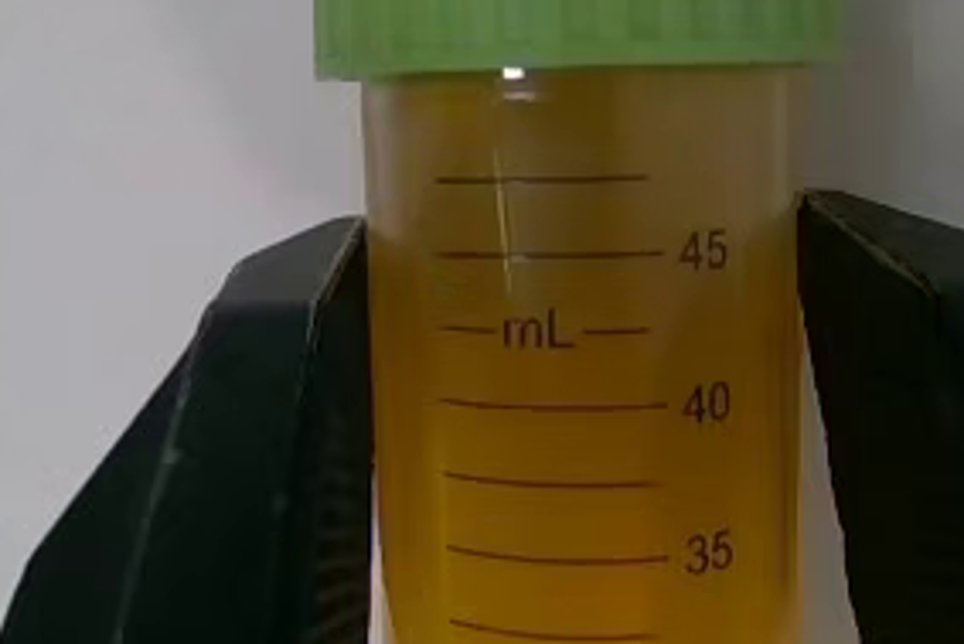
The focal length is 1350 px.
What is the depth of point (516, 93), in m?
0.083
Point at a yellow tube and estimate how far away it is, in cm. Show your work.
Position in the image: (587, 342)
Opposite edges: (382, 518), (794, 507)
Span in pixels = √((794 - 382)² + (518 - 507)²) = 412 px
Real span ≈ 2.8 cm
Depth = focal length · real span / span in pixels = 1350 · 2.8 / 412 = 9.2 cm
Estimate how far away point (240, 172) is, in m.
0.116
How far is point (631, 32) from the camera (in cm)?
8.0
